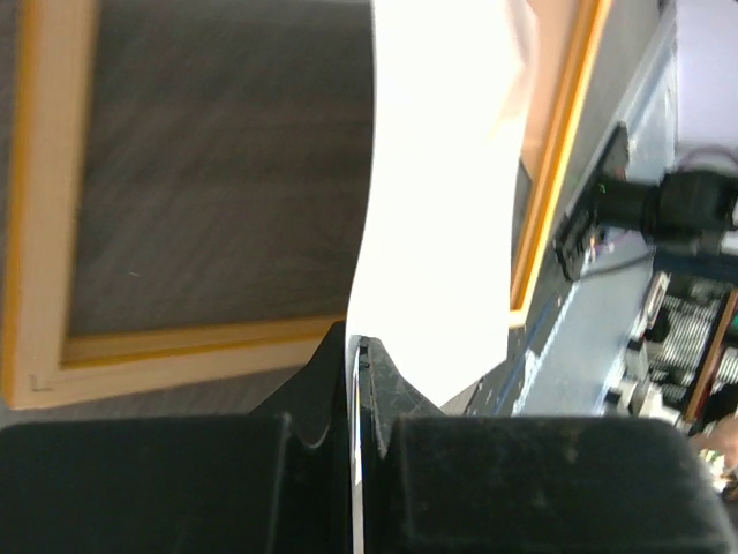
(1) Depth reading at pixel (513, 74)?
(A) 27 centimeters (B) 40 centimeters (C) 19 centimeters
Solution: B
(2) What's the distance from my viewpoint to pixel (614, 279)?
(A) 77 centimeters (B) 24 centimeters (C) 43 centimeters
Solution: A
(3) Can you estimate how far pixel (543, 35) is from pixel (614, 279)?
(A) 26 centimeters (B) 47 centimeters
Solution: B
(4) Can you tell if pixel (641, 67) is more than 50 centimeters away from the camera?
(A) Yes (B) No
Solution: A
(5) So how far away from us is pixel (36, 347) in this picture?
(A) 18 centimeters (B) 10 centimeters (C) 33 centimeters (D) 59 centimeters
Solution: A
